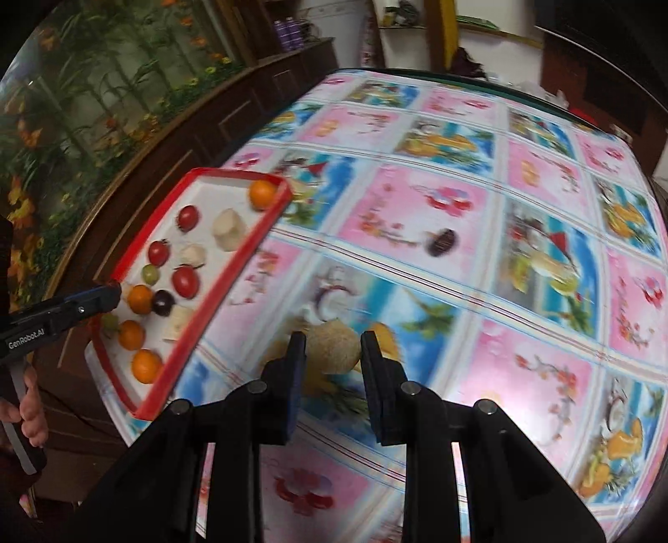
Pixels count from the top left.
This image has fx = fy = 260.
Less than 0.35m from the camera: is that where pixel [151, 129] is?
No.
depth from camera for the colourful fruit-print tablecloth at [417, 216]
Close to 0.230m.
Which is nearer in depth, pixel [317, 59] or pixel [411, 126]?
Pixel [411, 126], I think.
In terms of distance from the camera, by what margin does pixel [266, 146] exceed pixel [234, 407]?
Roughly 0.290m farther from the camera.
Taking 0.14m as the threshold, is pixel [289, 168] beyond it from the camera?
Yes.
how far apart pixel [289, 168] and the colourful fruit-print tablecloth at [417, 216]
They're about 0.180m apart.
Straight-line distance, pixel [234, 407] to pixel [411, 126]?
Around 0.382m, point to point.
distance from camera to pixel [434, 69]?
The depth is 0.950m.
